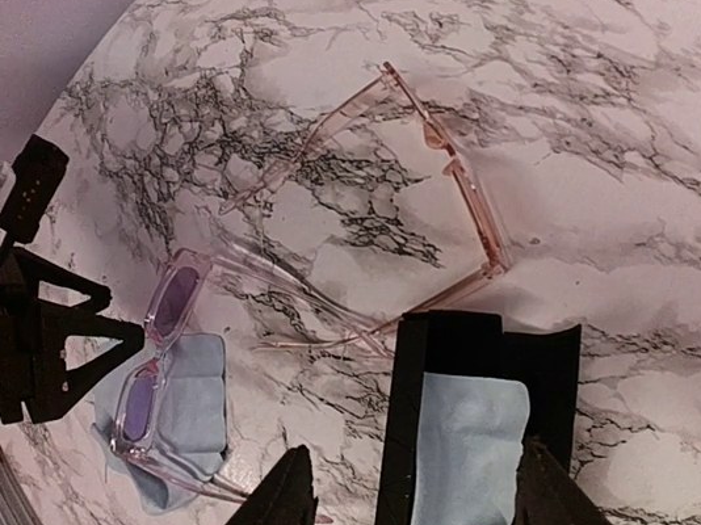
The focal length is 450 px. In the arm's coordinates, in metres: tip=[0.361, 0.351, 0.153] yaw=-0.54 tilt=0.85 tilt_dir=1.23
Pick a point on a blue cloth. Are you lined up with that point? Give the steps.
Blue cloth: at (191, 435)
Where the gripper would land if it went straight down: (471, 436)
Gap right in the image ≈ -0.181 m
Gap up in the image ≈ -0.008 m
Image right, in the arm's axes = (cos(yaw), sin(yaw)) = (cos(-0.54), sin(-0.54)) = (0.858, -0.514)
Image up, in the arm's axes = (-sin(yaw), cos(yaw)) = (0.514, 0.858)
Move = gap right * image right + gap up * image up = -0.181 * (0.858, -0.514) + (-0.008) * (0.514, 0.858) = (-0.159, 0.086) m
Target = tip + move = (0.361, 0.351) + (-0.159, 0.086) = (0.202, 0.437) m
Distance to move = sqrt((-0.159)^2 + 0.086^2) = 0.181 m
Lined up (within 0.02 m)? 0.181 >= 0.02, so no
